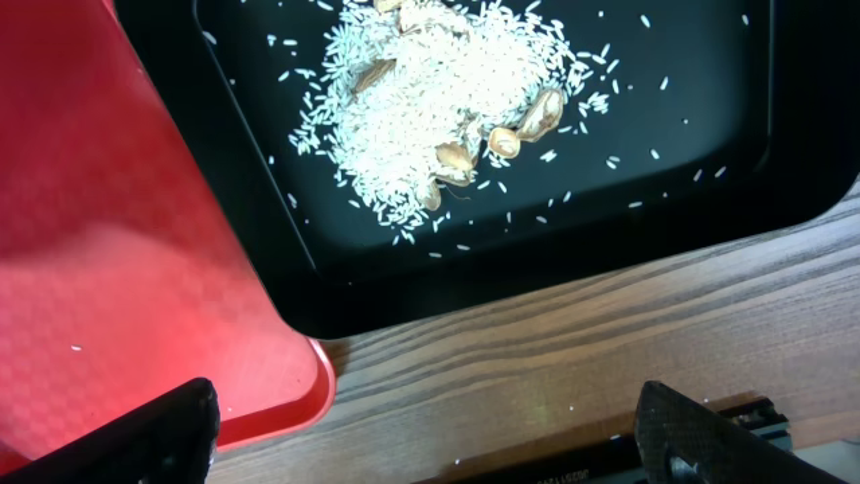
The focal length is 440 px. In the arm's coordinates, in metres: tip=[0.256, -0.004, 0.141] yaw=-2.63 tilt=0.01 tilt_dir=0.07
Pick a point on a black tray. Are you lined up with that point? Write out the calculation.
Black tray: pixel (762, 88)
Going straight down, the gripper lands at: (430, 194)
Gap right in the image ≈ 0.154 m
Gap up in the image ≈ 0.054 m
Image right, in the arm's axes = (cos(yaw), sin(yaw)) = (cos(-2.63), sin(-2.63)) = (-0.872, -0.490)
Image up, in the arm's axes = (-sin(yaw), cos(yaw)) = (0.490, -0.872)
Move = gap right × image right + gap up × image up = 0.154 × (-0.872, -0.490) + 0.054 × (0.490, -0.872) = (-0.108, -0.123) m
New position = tip + move = (0.256, -0.004) + (-0.108, -0.123) = (0.148, -0.127) m
Distance to move = √((-0.108)² + (-0.123)²) = 0.164 m
Lined up (within 0.02 m)? 0.164 ≥ 0.02, so no
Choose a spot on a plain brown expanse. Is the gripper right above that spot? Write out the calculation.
Plain brown expanse: pixel (727, 320)
Going straight down, the gripper lands at: (430, 194)
Gap right in the image ≈ 0.181 m
Gap up in the image ≈ -0.079 m
Image right, in the arm's axes = (cos(yaw), sin(yaw)) = (cos(-2.63), sin(-2.63)) = (-0.872, -0.490)
Image up, in the arm's axes = (-sin(yaw), cos(yaw)) = (0.490, -0.872)
Move = gap right × image right + gap up × image up = 0.181 × (-0.872, -0.490) + (-0.079) × (0.490, -0.872) = (-0.197, -0.020) m
New position = tip + move = (0.256, -0.004) + (-0.197, -0.020) = (0.059, -0.024) m
Distance to move = √((-0.197)² + (-0.020)²) = 0.198 m
Lined up (within 0.02 m)? 0.198 ≥ 0.02, so no
